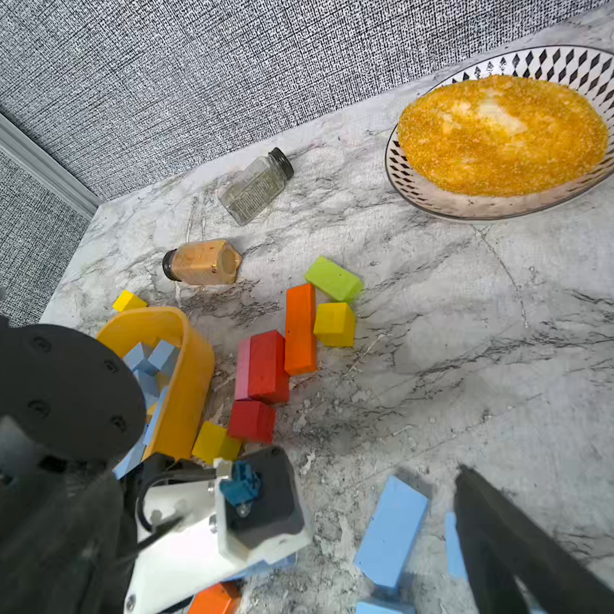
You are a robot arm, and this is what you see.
Which way does the blue block at [400, 510] travel if it's shoved outward, away from the photo's middle, left or right?
=> right
Assuming identical actual sizes, which would cover fewer pixels: the blue block at [400, 510] or the light-blue cube at [165, 352]?
=> the light-blue cube
In a left-right flipped copy of this image, is the yellow cube at [336, 316] to the left or right of the gripper?
=> left
If I'm looking into the lens and want the light-blue cube at [165, 352] moved next to the blue block at [400, 510], do I move it to my right or left?
=> left
Which horizontal direction in the image must a gripper holding the yellow cube at [336, 316] go to deliver it to the light-blue cube at [165, 352], left or right?
=> left
